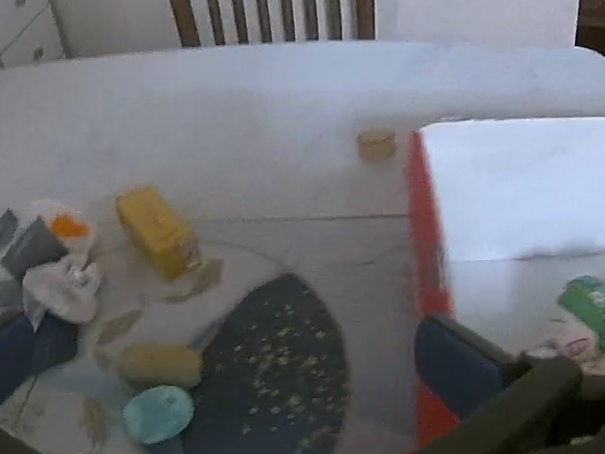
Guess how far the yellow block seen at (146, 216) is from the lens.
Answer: 42.3 cm.
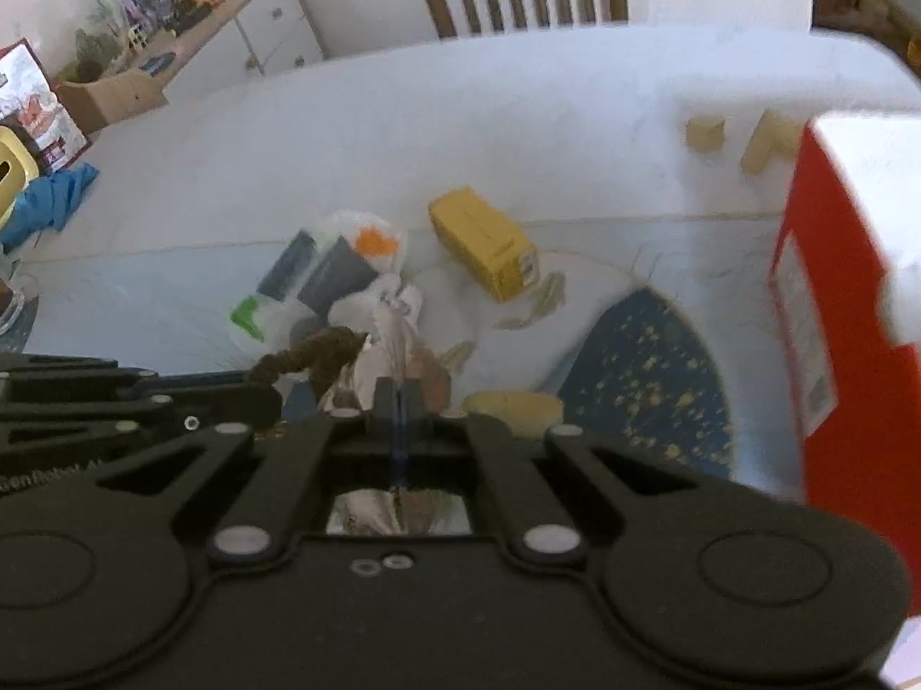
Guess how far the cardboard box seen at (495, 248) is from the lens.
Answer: 29.4 cm.
